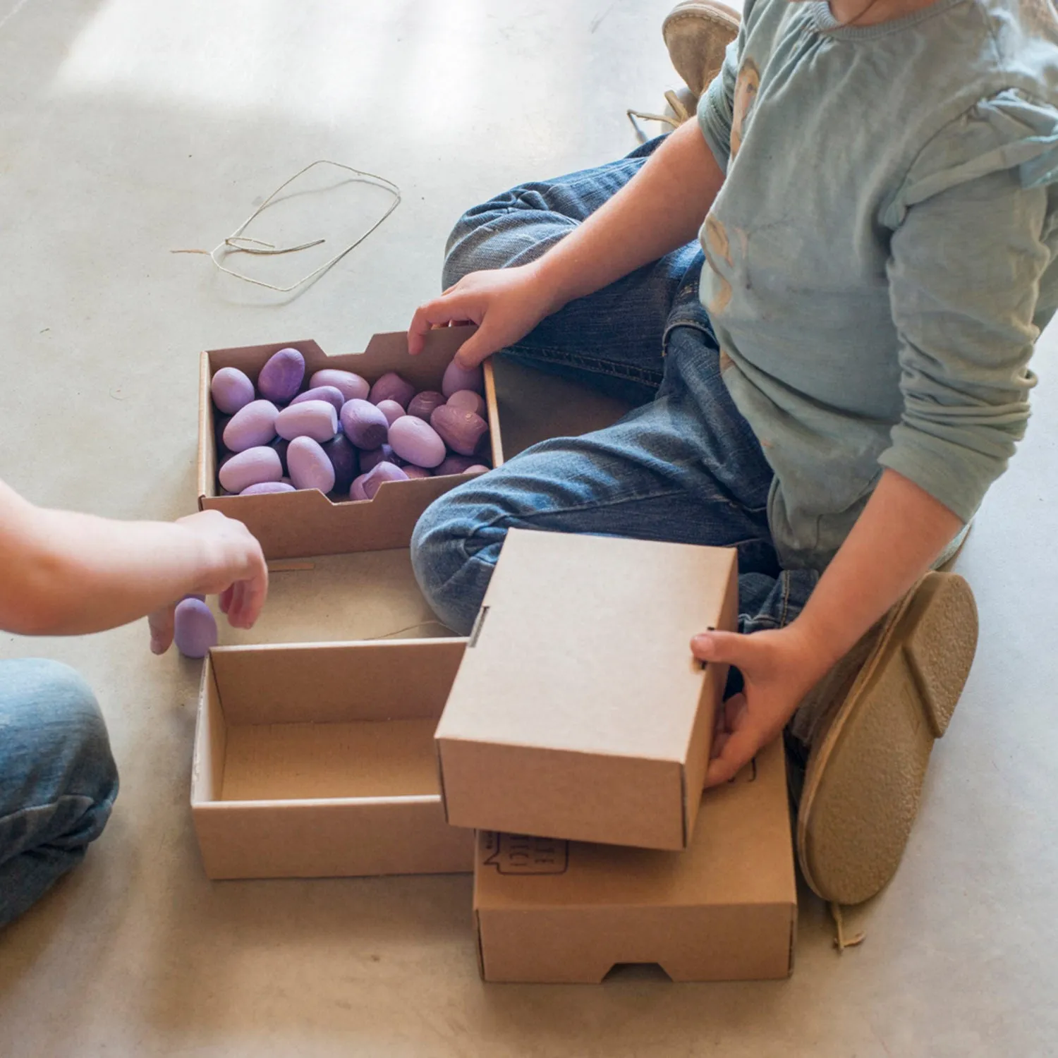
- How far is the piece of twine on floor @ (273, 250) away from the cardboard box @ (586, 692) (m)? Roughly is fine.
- The distance of the piece of twine on floor @ (273, 250) from the cardboard box @ (586, 692) is about 0.58 metres.
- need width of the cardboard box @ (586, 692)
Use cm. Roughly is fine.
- Width-wise, the cardboard box @ (586, 692) comes in at 13 centimetres.
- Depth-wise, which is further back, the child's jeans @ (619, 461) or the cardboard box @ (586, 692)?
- Of the child's jeans @ (619, 461) and the cardboard box @ (586, 692), the camera is farther from the child's jeans.
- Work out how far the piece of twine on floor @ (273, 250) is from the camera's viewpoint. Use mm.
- The piece of twine on floor @ (273, 250) appears at a camera distance of 1283 millimetres.
